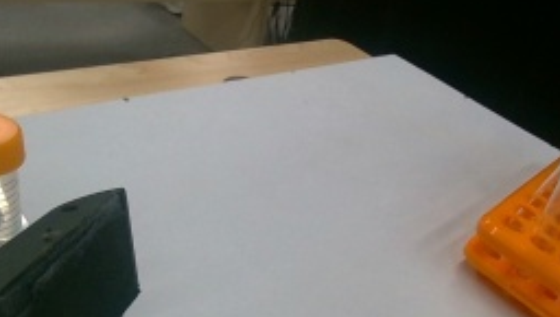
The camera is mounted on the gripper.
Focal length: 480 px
Prompt: Of point (53,156) and point (462,16), which one is farther from the camera?
Response: point (462,16)

Prompt: What's the distance from my viewpoint to point (86,162)?
Response: about 13.8 in

Prompt: Would you say point (556,86) or point (550,287) is farther from the camera?
Response: point (556,86)

Prompt: Where along the depth axis is point (423,261), counting from the camera?
Response: about 13.0 in

Prompt: Check whether the distance from the camera to point (73,108) is below 9 in. Yes or no?
Response: no

